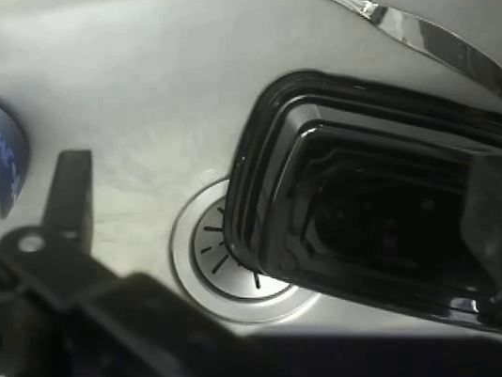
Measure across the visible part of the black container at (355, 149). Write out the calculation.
Real span ≈ 13.6 cm
Edge pixels: (378, 306), (430, 97)
Span in the image = sqrt((430 - 378)^2 + (306 - 97)^2) = 215 px
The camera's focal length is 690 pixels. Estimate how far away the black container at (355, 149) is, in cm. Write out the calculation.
Depth = focal length * real span / span in the image = 690 * 13.6 / 215 = 43.6 cm
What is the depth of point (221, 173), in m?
0.474
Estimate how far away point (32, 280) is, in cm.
10.5
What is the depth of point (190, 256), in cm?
49.0
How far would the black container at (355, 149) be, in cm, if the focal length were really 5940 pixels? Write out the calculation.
Depth = focal length * real span / span in the image = 5940 * 13.6 / 215 = 375.7 cm
